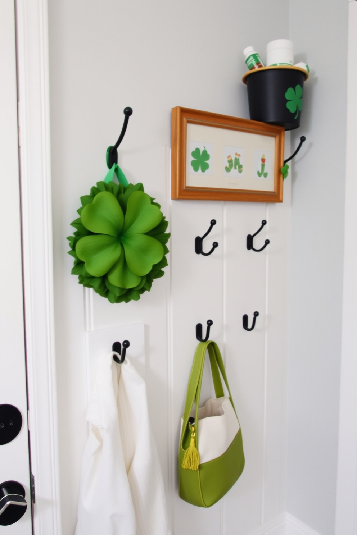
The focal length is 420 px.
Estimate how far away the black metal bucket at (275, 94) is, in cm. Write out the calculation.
Endpoints: (242, 78), (307, 78)
True span ≈ 16.8 cm
Apparent span = 307 − 242 = 65 px
Distance = focal length × true span ÷ apparent span = 420 × 16.8 ÷ 65 = 108.6 cm
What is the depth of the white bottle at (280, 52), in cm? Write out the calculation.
Endpoints: (266, 52), (293, 52)
True span ≈ 6.8 cm
Apparent span = 293 − 266 = 27 px
Distance = focal length × true span ÷ apparent span = 420 × 6.8 ÷ 27 = 105.8 cm
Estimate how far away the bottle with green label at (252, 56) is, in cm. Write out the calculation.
Endpoints: (247, 47), (257, 68)
True span ≈ 6.1 cm
Apparent span = √((257 − 247)² + (68 − 47)²) = 23 px
Distance = focal length × true span ÷ apparent span = 420 × 6.1 ÷ 23 = 111.4 cm
